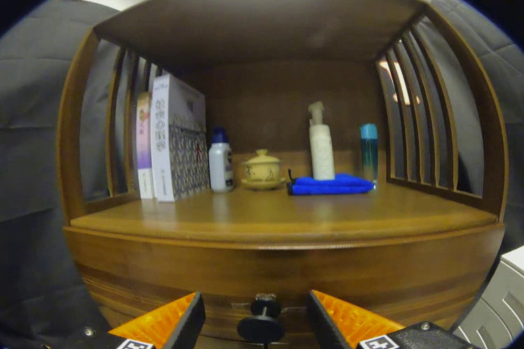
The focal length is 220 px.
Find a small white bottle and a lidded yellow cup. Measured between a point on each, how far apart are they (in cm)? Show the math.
Small white bottle: at (220, 161), depth ≈ 38.5 cm
Lidded yellow cup: at (262, 169), depth ≈ 38.3 cm
Gap across the image ≈ 7.5 cm
Depth gap = 38.5 - 38.3 = 0.2 cm
Straight-line distance = sqrt(gap across the image^2 + depth gap^2) = sqrt(7.5^2 + 0.2^2) = 7.5 cm
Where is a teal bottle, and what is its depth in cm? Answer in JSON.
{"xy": [369, 149], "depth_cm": 37.5}
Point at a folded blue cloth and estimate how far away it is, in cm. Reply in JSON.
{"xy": [330, 184], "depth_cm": 33.1}
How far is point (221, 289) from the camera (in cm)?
18.8
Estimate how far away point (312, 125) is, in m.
0.416
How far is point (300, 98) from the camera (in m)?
0.458
